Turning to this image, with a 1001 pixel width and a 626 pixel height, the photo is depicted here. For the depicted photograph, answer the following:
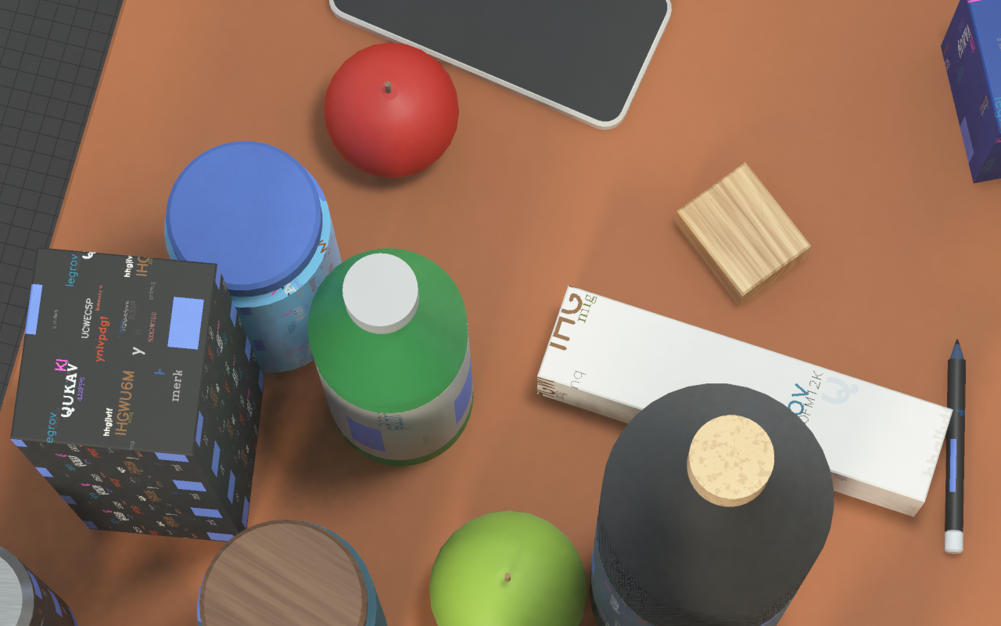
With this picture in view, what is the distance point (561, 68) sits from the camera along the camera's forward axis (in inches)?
54.02

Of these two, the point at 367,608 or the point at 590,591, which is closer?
the point at 367,608

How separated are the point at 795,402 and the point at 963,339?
0.099 meters

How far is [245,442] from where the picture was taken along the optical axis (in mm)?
1291

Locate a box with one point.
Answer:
(672, 354)

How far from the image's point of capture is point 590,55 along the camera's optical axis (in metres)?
1.374

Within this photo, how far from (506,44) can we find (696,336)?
176 mm

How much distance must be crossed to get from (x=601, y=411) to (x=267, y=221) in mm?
209

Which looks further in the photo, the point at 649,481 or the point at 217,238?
the point at 217,238

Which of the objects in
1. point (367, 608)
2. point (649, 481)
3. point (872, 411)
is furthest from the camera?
point (872, 411)

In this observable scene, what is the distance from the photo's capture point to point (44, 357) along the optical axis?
1133 mm

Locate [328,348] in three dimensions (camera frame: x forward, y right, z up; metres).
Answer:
(1.194, -0.071, -0.015)

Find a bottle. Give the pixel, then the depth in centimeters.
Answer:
[708, 512], 104.1 centimeters

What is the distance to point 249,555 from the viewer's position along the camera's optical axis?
1.181 metres

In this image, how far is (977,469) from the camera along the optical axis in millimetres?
1332

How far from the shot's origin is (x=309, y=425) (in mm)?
1340

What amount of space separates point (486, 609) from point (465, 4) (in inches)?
11.91

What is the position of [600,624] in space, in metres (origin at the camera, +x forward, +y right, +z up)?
(1.298, 0.045, -0.139)

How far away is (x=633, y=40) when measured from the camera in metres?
1.375
